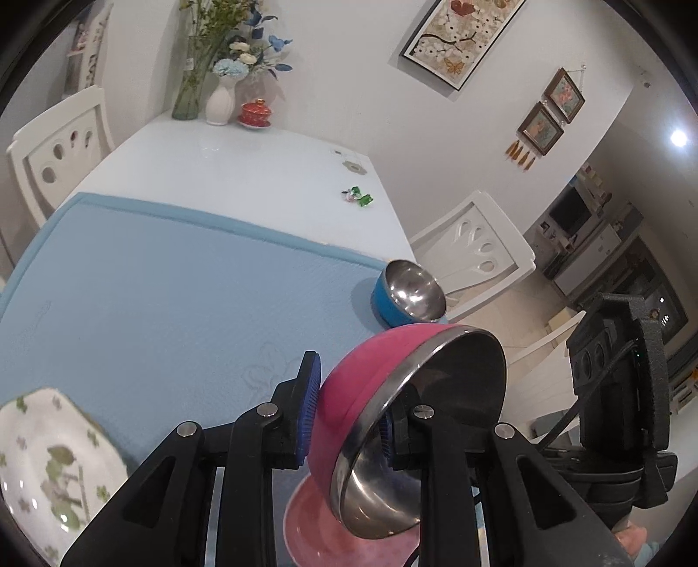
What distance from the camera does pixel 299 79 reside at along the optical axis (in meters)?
0.638

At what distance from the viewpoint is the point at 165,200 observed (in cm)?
37.0

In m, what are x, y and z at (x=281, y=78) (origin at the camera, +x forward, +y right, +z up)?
(0.624, -0.201, 0.663)

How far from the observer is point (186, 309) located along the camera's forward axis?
0.275 meters

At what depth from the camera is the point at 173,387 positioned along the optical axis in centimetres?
21.8

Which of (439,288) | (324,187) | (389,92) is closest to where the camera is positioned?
(439,288)

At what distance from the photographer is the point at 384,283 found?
36.7 centimetres

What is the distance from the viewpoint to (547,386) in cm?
69.1

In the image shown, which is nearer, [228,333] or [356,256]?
[228,333]

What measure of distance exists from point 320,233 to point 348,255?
7.3 cm

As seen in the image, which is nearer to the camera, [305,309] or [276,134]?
[305,309]

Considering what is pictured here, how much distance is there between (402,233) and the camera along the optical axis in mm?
626

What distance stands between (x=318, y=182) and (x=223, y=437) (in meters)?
0.629

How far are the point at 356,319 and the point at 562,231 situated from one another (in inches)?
166.96

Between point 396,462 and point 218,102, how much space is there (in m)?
0.858

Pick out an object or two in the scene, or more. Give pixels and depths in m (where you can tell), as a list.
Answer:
- pink plate (314, 528)
- floral plate (48, 467)
- pink bowl (362, 380): 0.093 m
- blue mat (175, 284): 0.285 m
- white table (227, 175): 0.485 m
- blue bowl (408, 295): 0.421 m

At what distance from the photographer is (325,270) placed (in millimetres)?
415

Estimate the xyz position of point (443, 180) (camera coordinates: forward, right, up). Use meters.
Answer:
(0.993, 0.405, 0.458)
